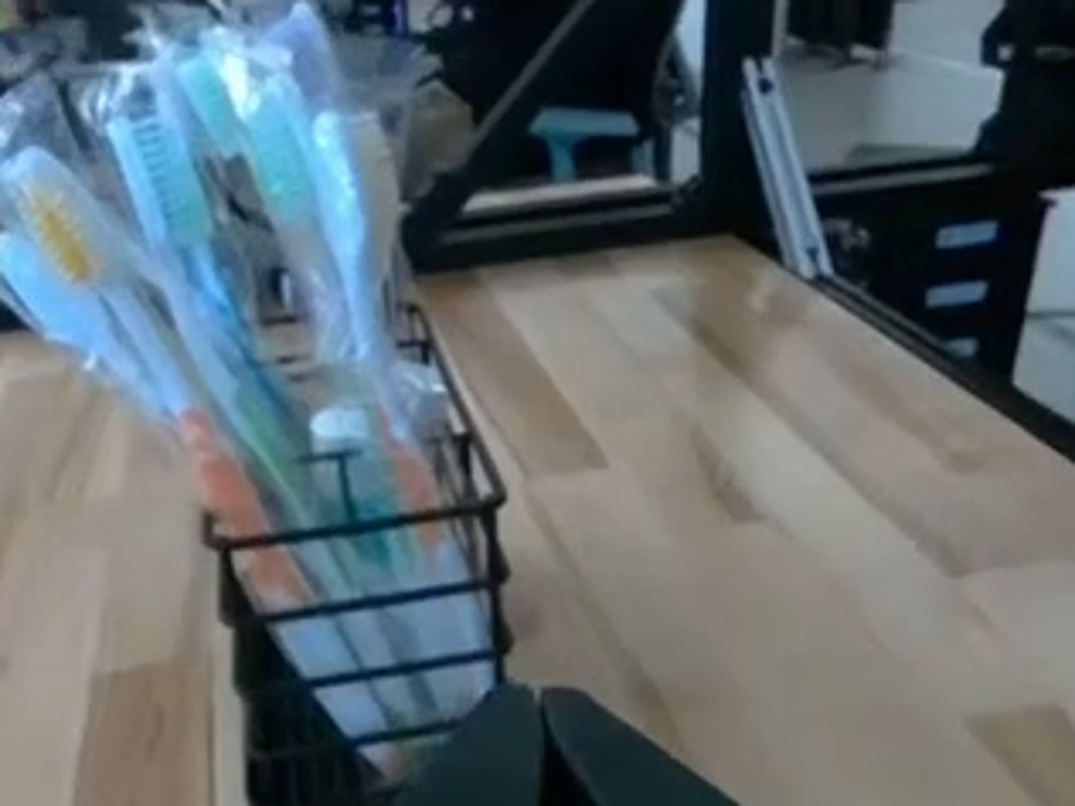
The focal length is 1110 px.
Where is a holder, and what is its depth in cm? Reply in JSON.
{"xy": [314, 790], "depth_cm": 31.1}
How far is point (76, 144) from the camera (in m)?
0.24
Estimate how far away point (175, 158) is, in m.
0.24
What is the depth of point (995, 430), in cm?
48.4
